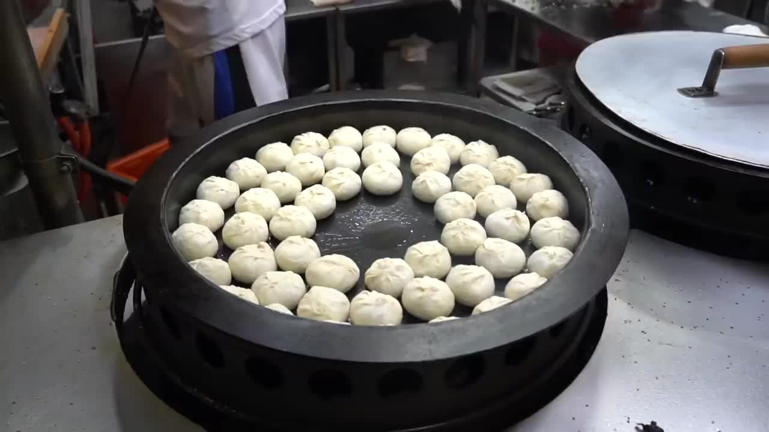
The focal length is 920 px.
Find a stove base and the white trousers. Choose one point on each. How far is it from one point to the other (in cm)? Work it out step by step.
Stove base: at (244, 422), depth: about 116.5 cm
White trousers: at (203, 80), depth: about 200.9 cm
Difference in the image plane: about 60.1 cm
Depth difference = 200.9 - 116.5 = 84.4 cm
Straight-line distance = sqrt(difference in the image plane^2 + depth difference^2) = sqrt(60.1^2 + 84.4^2) = 103.6 cm
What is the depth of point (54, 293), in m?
1.317
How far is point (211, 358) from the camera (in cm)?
118.3
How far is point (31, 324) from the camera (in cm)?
127.7
